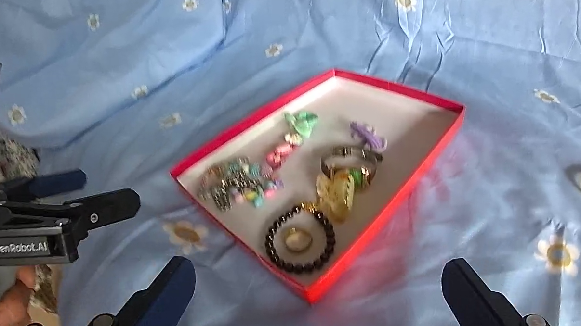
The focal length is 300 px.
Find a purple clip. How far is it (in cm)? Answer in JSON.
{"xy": [359, 131], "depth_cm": 32.2}
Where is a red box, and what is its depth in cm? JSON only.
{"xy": [421, 122], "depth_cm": 34.9}
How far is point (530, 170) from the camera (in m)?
0.259
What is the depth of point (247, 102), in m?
0.488
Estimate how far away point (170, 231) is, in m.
0.244
